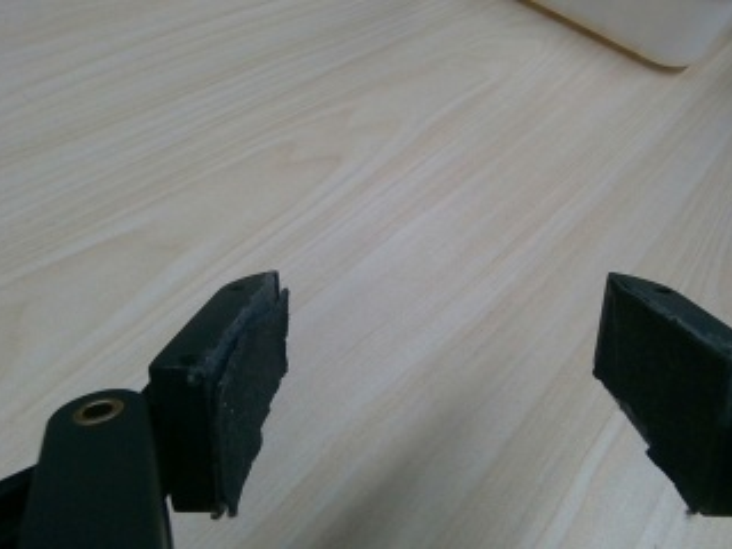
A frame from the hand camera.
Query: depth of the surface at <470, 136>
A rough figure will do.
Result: Estimated at 0.25 metres.
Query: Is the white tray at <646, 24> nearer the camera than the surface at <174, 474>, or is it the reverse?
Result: The surface at <174, 474> is nearer.
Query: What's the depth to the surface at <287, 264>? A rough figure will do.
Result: I'd say 0.19 metres.
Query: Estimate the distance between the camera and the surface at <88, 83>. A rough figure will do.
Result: Maybe 0.25 metres.
